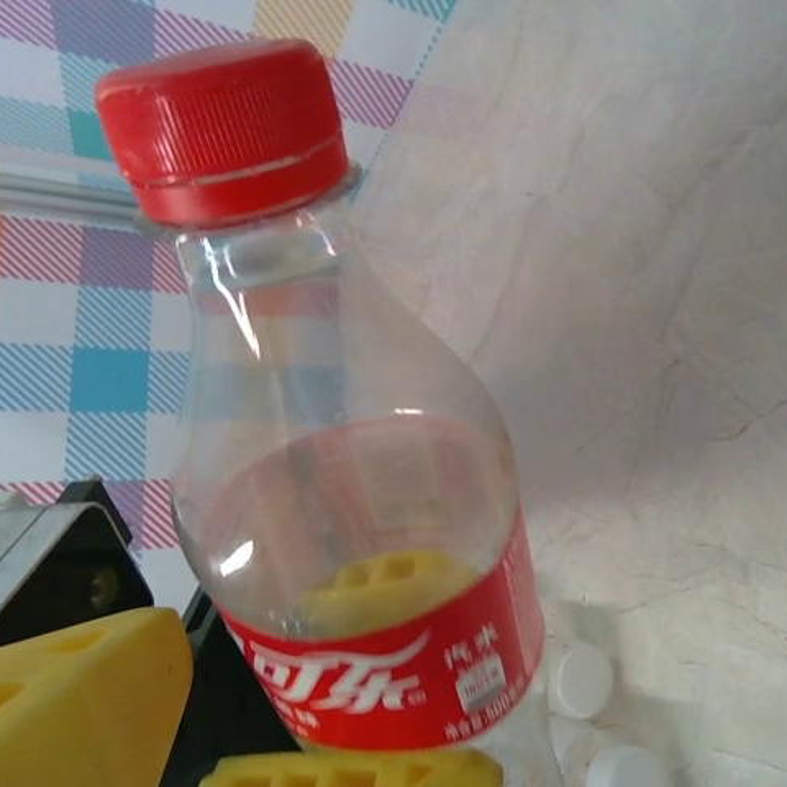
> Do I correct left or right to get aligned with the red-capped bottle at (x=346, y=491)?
Left.
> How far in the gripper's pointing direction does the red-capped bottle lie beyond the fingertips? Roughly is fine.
16 mm.
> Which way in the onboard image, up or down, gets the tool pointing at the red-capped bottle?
Up.
